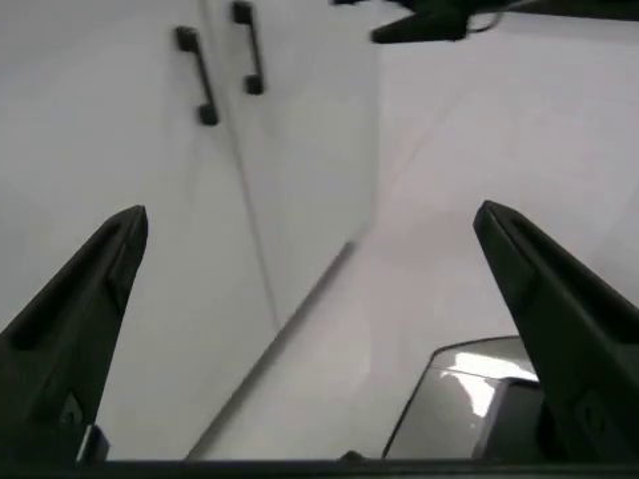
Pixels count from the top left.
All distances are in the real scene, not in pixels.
- point (x=565, y=345) distance from point (x=549, y=260): 0.022 metres
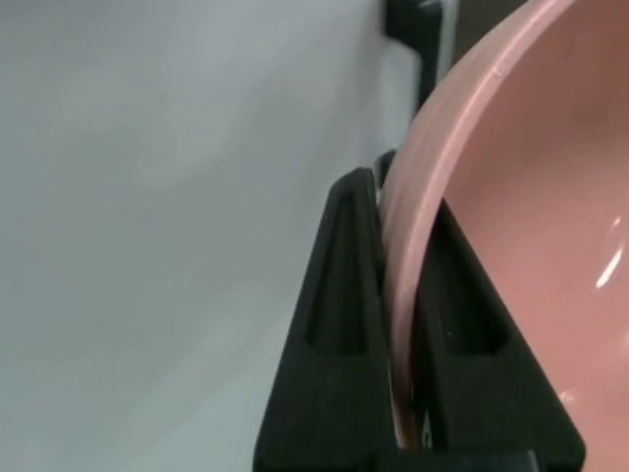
- point (x=135, y=32) distance from point (x=2, y=64): 0.033 metres
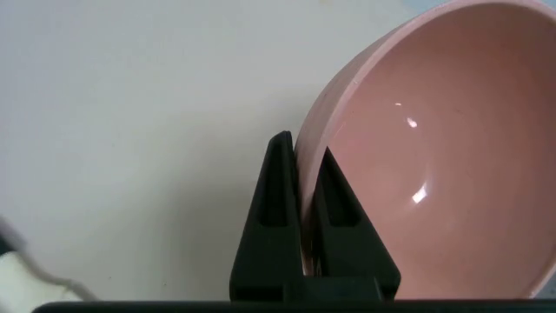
- point (x=113, y=23) distance from point (x=446, y=271): 0.346 metres
